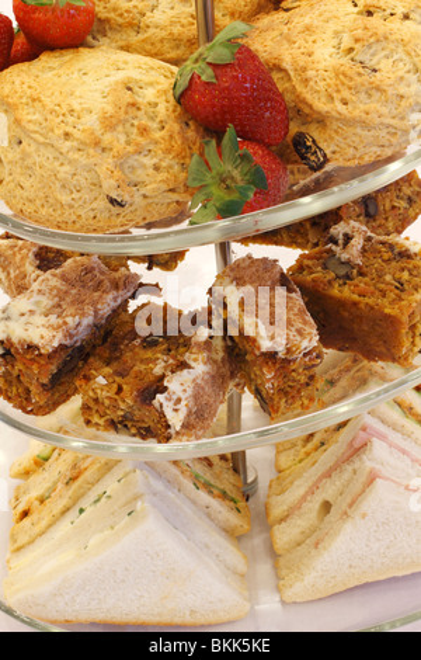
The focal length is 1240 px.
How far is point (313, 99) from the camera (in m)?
0.432
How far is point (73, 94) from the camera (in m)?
0.434
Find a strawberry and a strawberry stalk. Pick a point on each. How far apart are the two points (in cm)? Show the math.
Strawberry: pixel (232, 90), depth ≈ 42.2 cm
Strawberry stalk: pixel (223, 180), depth ≈ 42.4 cm
Gap across the image ≈ 3.0 cm
Depth gap = 42.4 − 42.2 = 0.2 cm
Total distance = √(gap across the image² + depth gap²) = √(3.0² + 0.2²) = 3.0 cm
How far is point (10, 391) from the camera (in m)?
0.516
